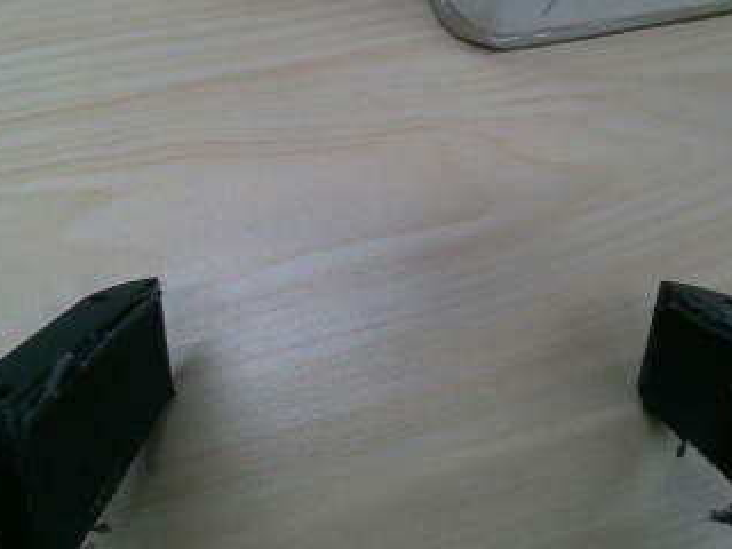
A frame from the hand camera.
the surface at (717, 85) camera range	0.181 m
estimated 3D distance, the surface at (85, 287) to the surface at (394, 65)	0.124 m
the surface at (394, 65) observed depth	0.176 m
